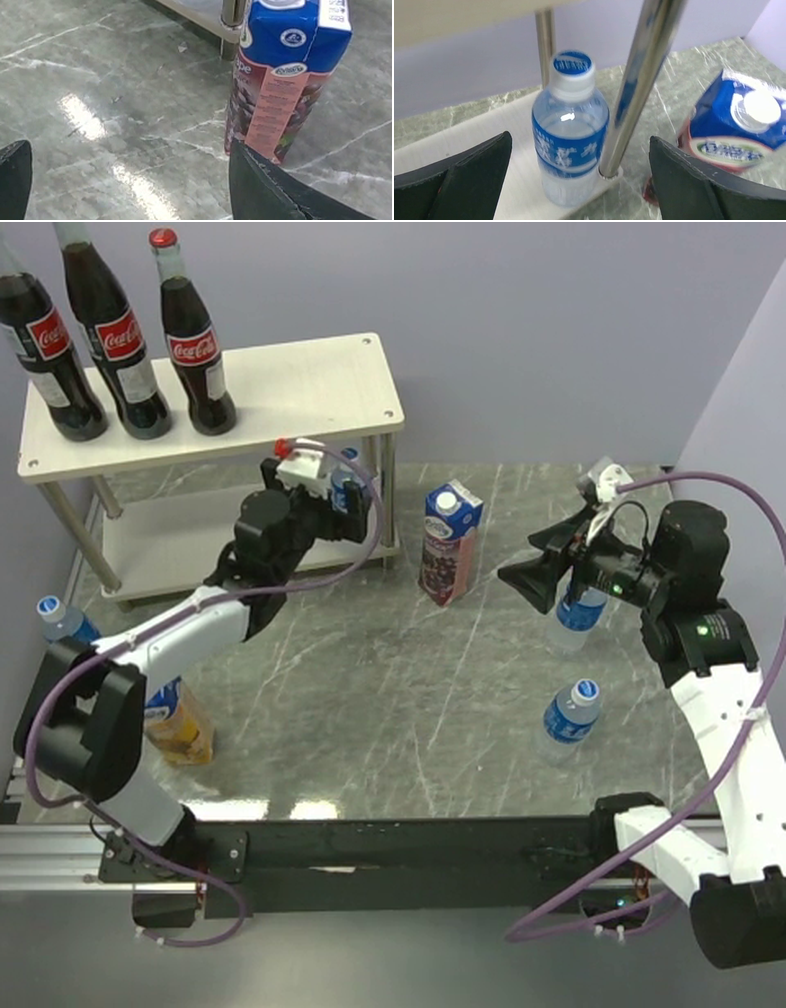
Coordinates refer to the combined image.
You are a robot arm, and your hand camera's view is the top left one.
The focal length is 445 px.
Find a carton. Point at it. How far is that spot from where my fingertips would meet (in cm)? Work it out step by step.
Where the fingertips would meet: pixel (127, 152), depth ≈ 14.9 cm
Carton: pixel (287, 60), depth ≈ 30.7 cm
Ahead = object depth - fingertip depth = 30.7 - 14.9 = 15.8 cm
Right of the fingertips ≈ 10.5 cm
Down from the fingertips ≈ -4.4 cm
Distance = √(ahead² + right² + down²) = √(15.8² + 10.5² + (-4.4)²) = 19.5 cm
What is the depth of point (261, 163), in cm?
11.9
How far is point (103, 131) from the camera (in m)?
0.51
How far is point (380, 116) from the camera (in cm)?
48.5
